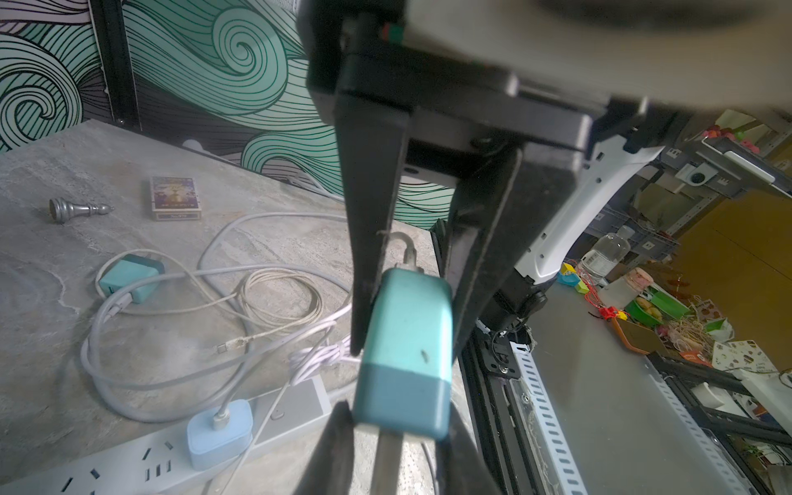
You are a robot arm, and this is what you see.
**Estimate the blue charger located at x=402, y=396's real width, not how big it looks in the image. Give it in inches. Answer in JSON.**
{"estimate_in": 1.1}

**I want the one farther from the camera, the blue charger located at x=402, y=396 or the power strip located at x=147, y=466. Answer in JSON.**
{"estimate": "power strip"}

